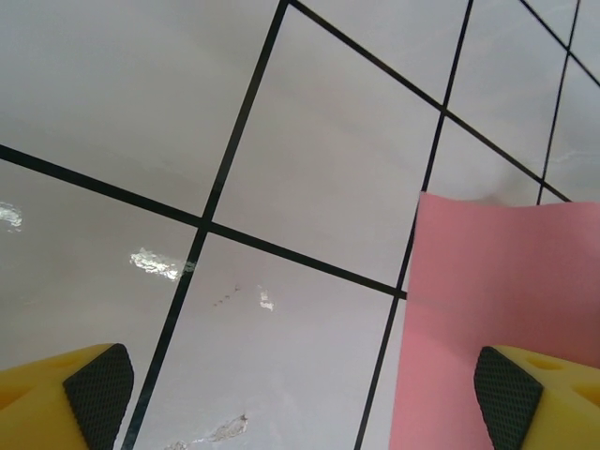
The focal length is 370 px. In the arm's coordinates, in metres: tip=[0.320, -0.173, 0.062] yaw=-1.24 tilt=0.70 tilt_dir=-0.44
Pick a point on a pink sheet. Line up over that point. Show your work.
Pink sheet: pixel (486, 288)
Going straight down, the gripper lands at: (230, 320)
Gap right in the picture ≈ 0.141 m
Gap up in the picture ≈ 0.003 m
Picture right, in the arm's axes = (cos(yaw), sin(yaw)) = (cos(-1.24), sin(-1.24)) = (0.325, -0.946)
Picture up, in the arm's axes = (-sin(yaw), cos(yaw)) = (0.946, 0.325)
Move = gap right × picture right + gap up × picture up = 0.141 × (0.325, -0.946) + 0.003 × (0.946, 0.325) = (0.049, -0.132) m
Goal = tip + move = (0.320, -0.173) + (0.049, -0.132) = (0.369, -0.305) m
Distance to move = √(0.049² + (-0.132)²) = 0.141 m
Already lined up (within 0.02 m)? 0.141 ≥ 0.02, so no
